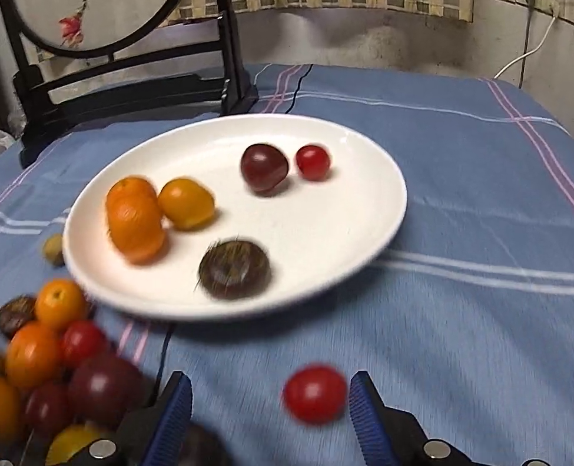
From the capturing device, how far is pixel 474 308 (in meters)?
0.20

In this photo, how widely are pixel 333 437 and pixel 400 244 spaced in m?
0.14

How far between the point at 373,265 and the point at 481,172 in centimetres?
17.9

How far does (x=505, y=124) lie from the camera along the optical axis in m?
0.40

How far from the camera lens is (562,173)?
302mm

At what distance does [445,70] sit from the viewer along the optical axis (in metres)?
0.95

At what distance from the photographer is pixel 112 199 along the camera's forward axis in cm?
25.5

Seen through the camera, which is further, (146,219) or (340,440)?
(146,219)

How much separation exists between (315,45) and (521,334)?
104.1 cm

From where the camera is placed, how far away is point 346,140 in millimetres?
315

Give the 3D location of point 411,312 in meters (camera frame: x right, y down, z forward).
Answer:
(0.073, 0.044, 0.200)

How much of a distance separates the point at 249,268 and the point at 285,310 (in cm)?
3.4

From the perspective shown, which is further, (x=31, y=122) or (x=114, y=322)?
(x=31, y=122)

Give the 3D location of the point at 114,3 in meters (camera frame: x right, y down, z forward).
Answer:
(-0.216, -0.312, 0.367)

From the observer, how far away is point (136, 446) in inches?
2.76

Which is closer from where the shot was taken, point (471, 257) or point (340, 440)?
point (340, 440)

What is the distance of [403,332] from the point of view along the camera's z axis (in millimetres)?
189

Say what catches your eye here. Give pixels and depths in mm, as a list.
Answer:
- blue striped tablecloth (506, 358): 165 mm
- white plate (364, 252): 193 mm
